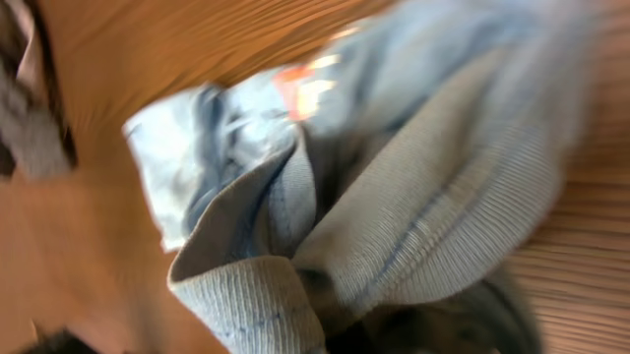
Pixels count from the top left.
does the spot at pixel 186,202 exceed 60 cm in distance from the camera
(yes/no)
No.
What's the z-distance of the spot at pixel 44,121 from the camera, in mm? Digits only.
508
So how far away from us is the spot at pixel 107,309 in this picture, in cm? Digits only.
66.8
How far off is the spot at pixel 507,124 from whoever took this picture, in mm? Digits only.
145
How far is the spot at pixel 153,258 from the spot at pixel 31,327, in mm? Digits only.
1041
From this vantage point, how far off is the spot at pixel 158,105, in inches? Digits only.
12.8
